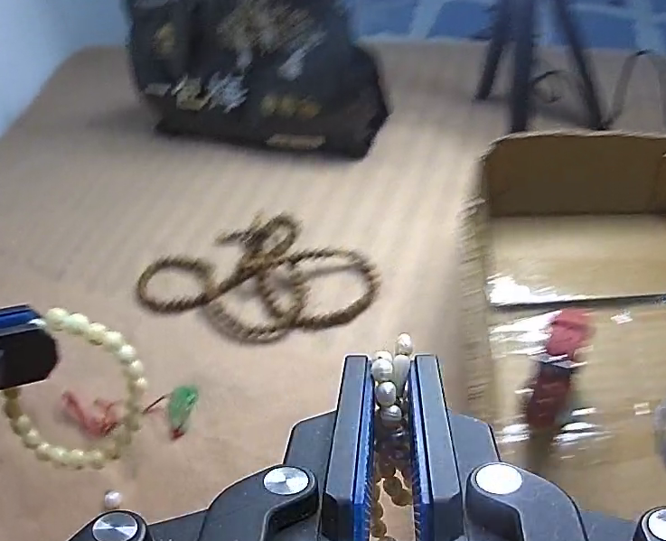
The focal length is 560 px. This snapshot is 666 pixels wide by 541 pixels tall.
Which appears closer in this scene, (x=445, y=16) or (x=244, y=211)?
(x=244, y=211)

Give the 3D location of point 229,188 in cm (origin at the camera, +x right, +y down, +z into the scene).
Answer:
(-8.4, -6.5, 44.0)

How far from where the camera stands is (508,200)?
349mm

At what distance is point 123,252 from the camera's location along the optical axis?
0.410m

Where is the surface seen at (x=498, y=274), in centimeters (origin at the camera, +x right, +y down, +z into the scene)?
(9.9, 0.3, 32.3)

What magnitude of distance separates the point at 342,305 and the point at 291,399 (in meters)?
0.070

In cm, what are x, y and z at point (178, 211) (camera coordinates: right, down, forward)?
(-12.4, -4.5, 43.1)

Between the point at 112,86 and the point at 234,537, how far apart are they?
2.155ft

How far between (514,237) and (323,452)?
0.278m

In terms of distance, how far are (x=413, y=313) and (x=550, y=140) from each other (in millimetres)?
136

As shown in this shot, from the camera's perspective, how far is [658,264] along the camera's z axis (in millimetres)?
302

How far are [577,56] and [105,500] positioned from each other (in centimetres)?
43.9

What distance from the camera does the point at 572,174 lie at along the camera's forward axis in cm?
32.9

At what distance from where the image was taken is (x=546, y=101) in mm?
456

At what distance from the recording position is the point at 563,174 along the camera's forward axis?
330mm

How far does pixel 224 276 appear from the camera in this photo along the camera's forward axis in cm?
37.3

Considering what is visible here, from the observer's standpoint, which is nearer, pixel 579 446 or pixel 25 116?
pixel 579 446

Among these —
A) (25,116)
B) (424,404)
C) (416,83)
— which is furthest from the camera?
(25,116)

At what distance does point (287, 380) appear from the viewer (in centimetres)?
30.9

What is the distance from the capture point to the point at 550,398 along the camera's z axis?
219mm

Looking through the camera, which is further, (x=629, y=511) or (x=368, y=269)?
(x=368, y=269)

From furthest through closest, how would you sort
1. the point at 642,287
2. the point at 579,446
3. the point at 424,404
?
the point at 642,287 > the point at 579,446 > the point at 424,404

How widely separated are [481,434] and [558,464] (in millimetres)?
174
